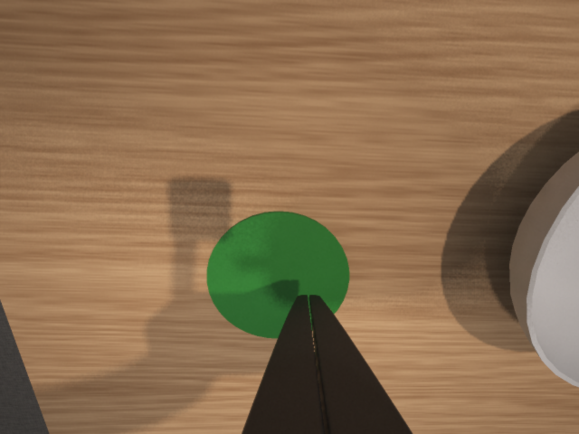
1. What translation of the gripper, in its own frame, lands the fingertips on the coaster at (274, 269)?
0.9 inches left / 0.0 inches up / 1.2 inches forward.
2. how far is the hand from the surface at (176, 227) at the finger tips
3.9 inches.
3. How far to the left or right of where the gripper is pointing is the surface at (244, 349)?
1.9 inches left.
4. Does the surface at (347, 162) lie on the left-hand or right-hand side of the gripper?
Right.
